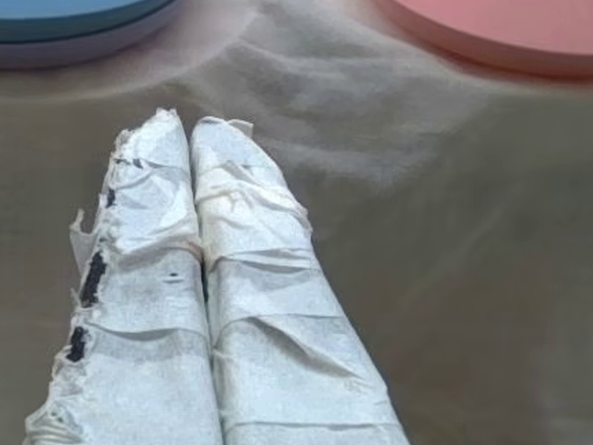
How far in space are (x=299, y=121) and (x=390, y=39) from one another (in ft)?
0.213

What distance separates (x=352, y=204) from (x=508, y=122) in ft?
0.271

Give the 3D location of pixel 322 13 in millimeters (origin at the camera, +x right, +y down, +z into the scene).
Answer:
(12, -111, 480)

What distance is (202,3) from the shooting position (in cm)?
47.3

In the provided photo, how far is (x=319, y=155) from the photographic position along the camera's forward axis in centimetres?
45.0

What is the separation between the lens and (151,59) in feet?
1.408

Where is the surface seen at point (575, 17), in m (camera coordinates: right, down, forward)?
(0.144, -0.109, 0.507)

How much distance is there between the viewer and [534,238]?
478 millimetres

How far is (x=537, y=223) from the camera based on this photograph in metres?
0.474

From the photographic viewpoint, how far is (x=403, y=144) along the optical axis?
1.475 feet

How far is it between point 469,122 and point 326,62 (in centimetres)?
7.5

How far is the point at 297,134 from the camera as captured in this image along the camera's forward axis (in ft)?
1.480

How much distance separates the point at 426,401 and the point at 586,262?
110 mm

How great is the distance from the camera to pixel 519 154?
45.6 centimetres

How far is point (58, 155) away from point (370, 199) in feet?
0.500

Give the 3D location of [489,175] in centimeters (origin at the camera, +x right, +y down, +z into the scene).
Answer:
(9.0, -2.3, 45.7)

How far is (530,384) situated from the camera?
0.523 meters

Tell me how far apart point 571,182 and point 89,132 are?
0.774 feet
